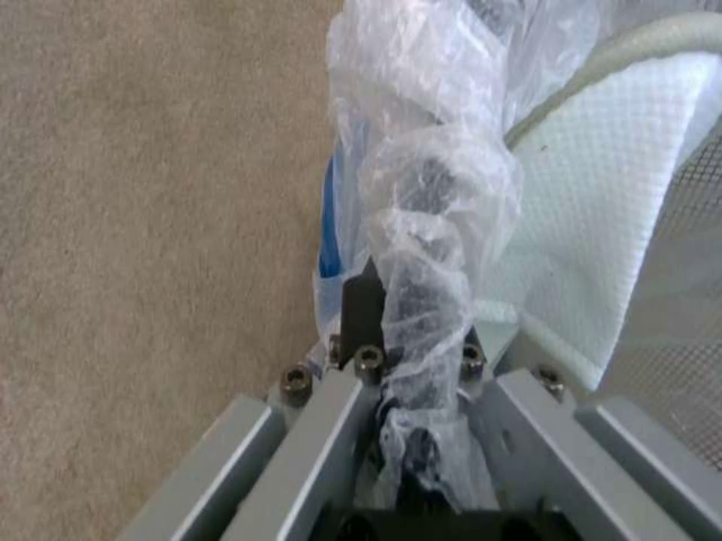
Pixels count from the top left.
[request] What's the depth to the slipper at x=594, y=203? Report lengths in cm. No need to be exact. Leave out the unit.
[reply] 15
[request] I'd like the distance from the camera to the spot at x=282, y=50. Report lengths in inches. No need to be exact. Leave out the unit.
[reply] 17
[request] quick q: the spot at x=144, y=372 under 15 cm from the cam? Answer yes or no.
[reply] no
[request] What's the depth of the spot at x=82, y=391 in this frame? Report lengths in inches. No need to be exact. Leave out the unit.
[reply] 13
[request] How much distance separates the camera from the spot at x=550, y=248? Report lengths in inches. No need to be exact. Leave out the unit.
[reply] 7
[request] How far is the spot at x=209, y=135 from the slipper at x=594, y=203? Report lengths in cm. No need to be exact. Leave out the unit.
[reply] 36
